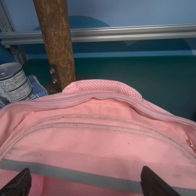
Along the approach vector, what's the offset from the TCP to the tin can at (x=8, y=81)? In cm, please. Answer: 14.7 centimeters.
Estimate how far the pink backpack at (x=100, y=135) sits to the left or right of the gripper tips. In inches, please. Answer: Right by 0.7 inches.
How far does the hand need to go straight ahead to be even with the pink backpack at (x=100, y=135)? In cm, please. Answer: 4.9 centimeters.
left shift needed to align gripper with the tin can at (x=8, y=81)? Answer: Yes.
